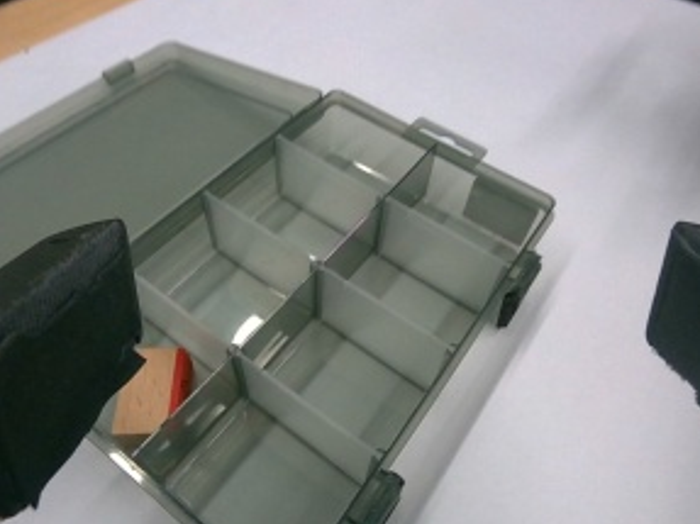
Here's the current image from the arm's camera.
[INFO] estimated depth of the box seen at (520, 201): 25.0 cm.
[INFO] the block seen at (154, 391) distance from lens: 20.2 cm.
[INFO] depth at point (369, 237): 24.8 cm.
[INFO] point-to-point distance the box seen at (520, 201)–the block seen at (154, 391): 18.1 cm.
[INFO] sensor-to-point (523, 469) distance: 20.8 cm.
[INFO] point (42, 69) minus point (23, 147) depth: 5.2 cm.
